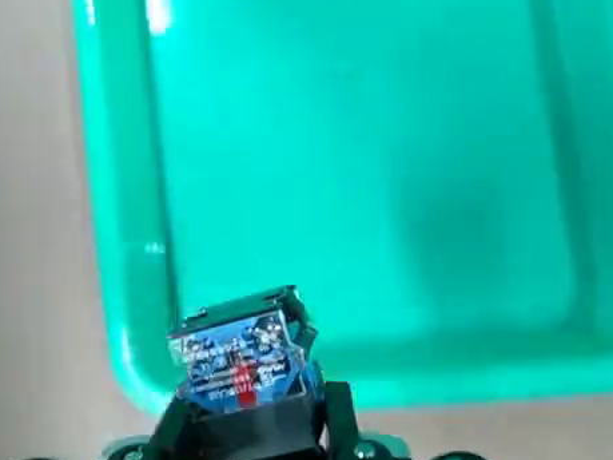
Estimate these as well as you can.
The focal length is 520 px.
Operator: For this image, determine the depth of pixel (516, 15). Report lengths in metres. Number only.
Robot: 0.25
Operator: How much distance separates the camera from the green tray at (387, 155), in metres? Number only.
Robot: 0.26
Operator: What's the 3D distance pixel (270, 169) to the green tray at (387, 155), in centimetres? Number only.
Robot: 6
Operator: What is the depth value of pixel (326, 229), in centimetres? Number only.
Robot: 27
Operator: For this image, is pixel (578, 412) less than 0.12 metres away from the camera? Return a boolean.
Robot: false
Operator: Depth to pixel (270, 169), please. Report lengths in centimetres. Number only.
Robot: 28
